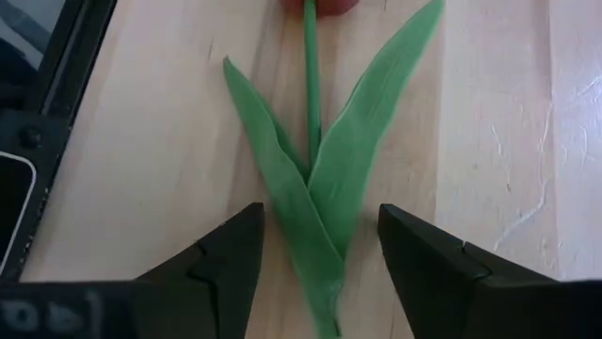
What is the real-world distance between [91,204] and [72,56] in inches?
2.34

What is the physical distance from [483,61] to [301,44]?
7.4 cm

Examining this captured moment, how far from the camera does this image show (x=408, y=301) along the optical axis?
3.33 inches

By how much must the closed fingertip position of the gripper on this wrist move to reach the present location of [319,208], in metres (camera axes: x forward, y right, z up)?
(-0.005, -0.004, 0.004)

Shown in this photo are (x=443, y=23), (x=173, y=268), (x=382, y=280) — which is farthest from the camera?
(x=443, y=23)

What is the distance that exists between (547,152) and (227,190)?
0.399 ft

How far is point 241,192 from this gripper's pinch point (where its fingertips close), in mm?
32

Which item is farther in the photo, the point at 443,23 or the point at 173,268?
the point at 443,23

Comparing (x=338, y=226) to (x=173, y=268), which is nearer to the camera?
(x=173, y=268)

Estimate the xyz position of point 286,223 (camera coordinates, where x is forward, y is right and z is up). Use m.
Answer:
(0.104, -0.004, -0.019)

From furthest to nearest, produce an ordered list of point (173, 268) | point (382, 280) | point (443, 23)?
point (443, 23), point (382, 280), point (173, 268)

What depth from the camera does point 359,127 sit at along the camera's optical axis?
11.2 cm

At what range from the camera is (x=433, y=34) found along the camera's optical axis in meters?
0.126

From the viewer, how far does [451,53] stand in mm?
124

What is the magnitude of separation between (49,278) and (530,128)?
0.597ft

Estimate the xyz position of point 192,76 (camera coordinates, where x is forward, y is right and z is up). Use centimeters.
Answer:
(11.8, -4.1, 3.5)

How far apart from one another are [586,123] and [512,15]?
0.053 metres

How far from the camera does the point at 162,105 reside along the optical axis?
0.379 feet

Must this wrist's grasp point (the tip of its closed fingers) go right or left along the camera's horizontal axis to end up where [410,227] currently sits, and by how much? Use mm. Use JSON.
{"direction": "right", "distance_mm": 20}

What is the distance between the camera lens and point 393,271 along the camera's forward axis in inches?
3.68

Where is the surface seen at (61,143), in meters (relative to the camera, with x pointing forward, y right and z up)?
(0.110, -0.086, 0.008)

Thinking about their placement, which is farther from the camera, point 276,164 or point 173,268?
point 276,164

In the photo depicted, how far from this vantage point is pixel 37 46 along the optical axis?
0.385 ft

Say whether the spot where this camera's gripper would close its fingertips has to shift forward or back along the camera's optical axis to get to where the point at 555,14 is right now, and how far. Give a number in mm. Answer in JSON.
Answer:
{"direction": "forward", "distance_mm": 20}

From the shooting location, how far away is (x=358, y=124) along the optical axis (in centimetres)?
11.2

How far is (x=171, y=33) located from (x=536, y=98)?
5.82 inches

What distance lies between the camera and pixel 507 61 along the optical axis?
0.124m
